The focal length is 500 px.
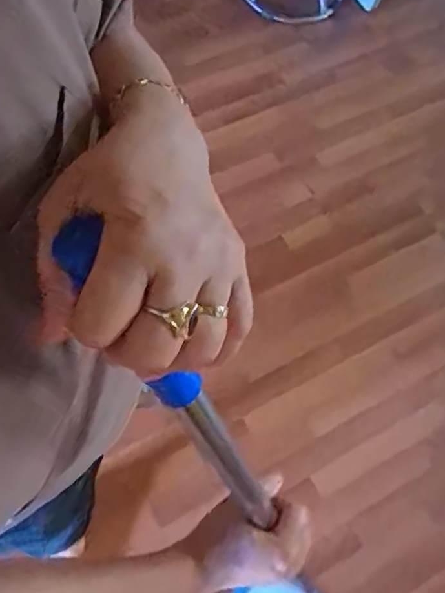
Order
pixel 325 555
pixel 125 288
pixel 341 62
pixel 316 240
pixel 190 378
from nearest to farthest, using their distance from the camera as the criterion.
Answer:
1. pixel 125 288
2. pixel 190 378
3. pixel 325 555
4. pixel 316 240
5. pixel 341 62

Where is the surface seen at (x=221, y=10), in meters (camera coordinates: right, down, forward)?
(-0.001, -1.047, 1.760)

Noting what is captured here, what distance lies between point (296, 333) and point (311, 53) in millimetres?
978

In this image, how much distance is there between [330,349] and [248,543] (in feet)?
3.089

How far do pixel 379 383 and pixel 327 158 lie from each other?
69.9 centimetres

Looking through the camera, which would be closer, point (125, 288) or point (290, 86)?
point (125, 288)

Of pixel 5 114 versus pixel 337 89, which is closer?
pixel 5 114

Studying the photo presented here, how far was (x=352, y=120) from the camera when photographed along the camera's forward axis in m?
1.557

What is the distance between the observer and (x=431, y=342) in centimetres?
135.8

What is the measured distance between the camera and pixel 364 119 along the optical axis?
5.111ft

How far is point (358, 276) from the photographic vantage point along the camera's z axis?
54.65 inches

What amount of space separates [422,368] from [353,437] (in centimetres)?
25.8

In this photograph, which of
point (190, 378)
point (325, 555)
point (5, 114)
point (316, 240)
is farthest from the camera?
point (316, 240)

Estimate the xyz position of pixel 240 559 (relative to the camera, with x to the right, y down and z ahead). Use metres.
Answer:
(0.014, 0.207, 0.421)

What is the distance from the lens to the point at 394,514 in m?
1.311

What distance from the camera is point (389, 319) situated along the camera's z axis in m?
1.343

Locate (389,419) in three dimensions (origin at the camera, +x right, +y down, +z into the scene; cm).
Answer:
(42.7, 30.8, 133.0)

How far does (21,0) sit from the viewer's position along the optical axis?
0.721ft

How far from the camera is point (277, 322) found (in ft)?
4.493

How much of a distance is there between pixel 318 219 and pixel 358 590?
3.033 feet

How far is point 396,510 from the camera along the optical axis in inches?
51.69

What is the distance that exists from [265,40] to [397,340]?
1137mm

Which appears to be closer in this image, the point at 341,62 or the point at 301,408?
the point at 301,408
